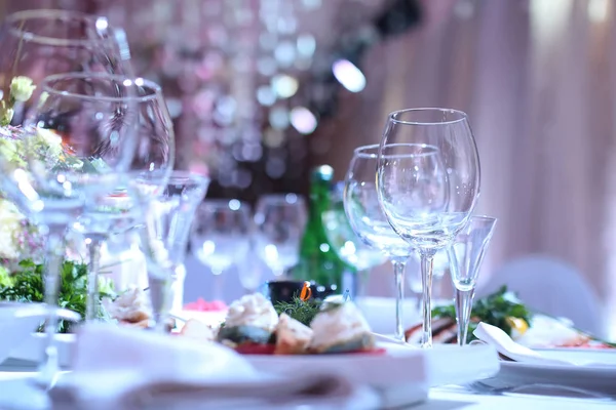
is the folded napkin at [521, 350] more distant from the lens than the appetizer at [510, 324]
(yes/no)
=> No.
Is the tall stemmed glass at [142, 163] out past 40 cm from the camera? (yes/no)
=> Yes.
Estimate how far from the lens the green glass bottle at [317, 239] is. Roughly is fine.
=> 187 cm, roughly.
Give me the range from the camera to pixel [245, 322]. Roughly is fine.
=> It's roughly 88 cm from the lens.
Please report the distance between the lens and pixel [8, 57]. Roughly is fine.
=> Around 104 cm.
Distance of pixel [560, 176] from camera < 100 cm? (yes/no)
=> No.
